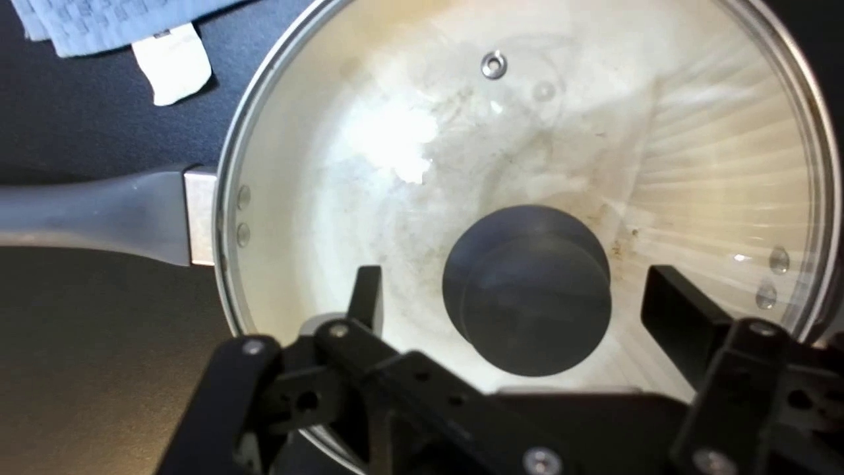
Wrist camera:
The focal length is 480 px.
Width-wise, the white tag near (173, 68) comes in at 0.04 m.
